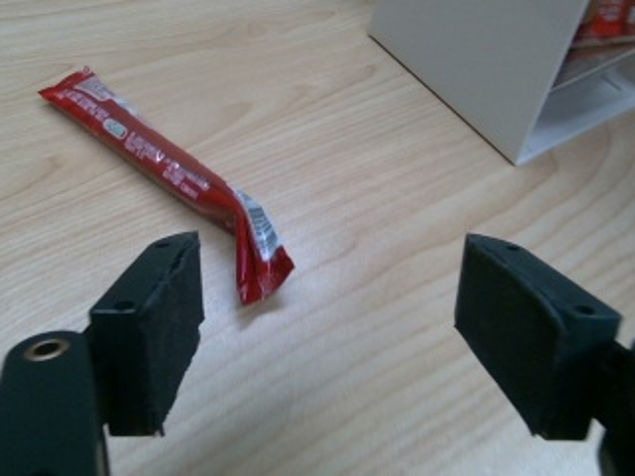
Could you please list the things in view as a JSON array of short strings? ["red stick packet", "white box", "red items inside the box", "black gripper fingers", "wooden-looking table"]
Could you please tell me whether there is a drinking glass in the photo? No, there is no drinking glass in view.
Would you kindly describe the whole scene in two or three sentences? A narrow, shiny red packet with pale printing lies on a light wood-grain surface, with one end bent. Part of a white box with something red inside is at the upper right. Two black gripper fingers reach in from the lower left and lower right.
Tell me the distance from the camera to the packet at (169,167). Report lengths in inches. Just the number. 6.6
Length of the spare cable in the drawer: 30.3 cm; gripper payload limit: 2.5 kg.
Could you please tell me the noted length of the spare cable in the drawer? The spare cable in the drawer is noted as 30.3 cm long.
